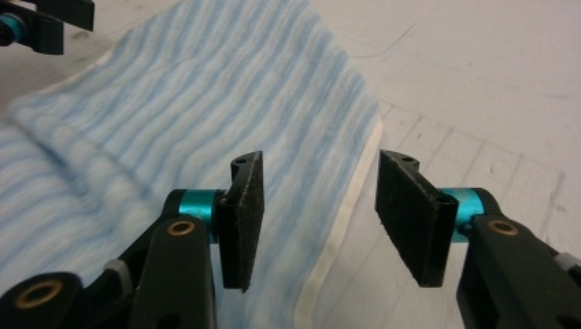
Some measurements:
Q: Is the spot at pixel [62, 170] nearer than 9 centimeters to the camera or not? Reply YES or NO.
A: NO.
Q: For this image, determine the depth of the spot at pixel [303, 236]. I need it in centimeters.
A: Around 14.9 centimeters.
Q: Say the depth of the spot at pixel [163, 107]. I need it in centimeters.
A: Around 22.2 centimeters.
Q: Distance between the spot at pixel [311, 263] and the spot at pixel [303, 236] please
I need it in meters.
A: Around 0.014 meters.
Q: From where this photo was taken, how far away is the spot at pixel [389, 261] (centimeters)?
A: Around 13.8 centimeters.
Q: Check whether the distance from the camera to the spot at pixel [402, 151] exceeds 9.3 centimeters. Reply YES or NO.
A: YES.
